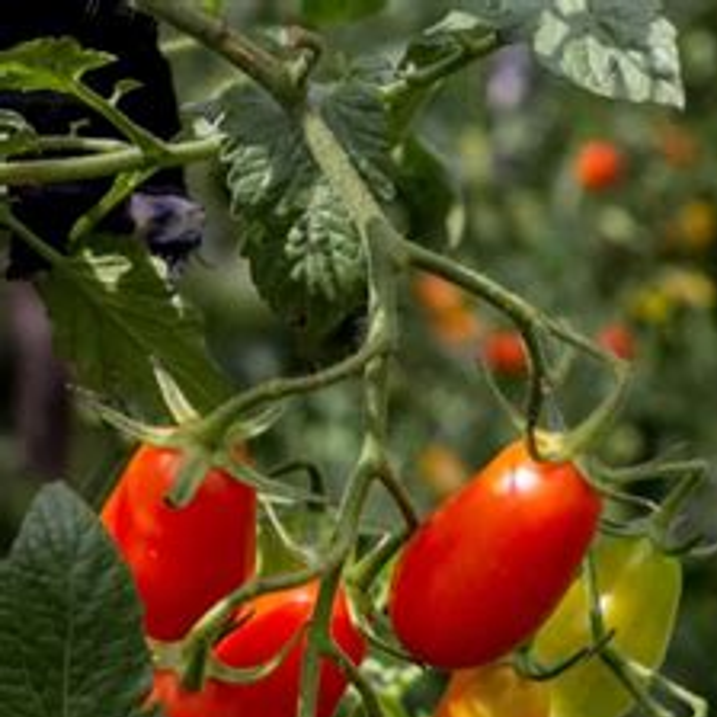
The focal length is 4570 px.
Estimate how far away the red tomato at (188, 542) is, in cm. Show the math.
Opposite edges: (166, 447), (166, 642)
Actual size ≈ 3.1 cm
Apparent size = 642 - 447 = 195 px
Depth = focal length * actual size / apparent size = 4570 * 3.1 / 195 = 72.7 cm
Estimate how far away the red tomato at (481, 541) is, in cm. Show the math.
Opposite edges: (581, 471), (404, 650)
Actual size ≈ 3.9 cm
Apparent size = sqrt((581 - 404)^2 + (650 - 471)^2) = 252 px
Depth = focal length * actual size / apparent size = 4570 * 3.9 / 252 = 70.7 cm
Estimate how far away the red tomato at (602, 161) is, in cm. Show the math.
Opposite edges: (598, 138), (598, 192)
Actual size ≈ 2.8 cm
Apparent size = 192 - 138 = 54 px
Depth = focal length * actual size / apparent size = 4570 * 2.8 / 54 = 237.0 cm
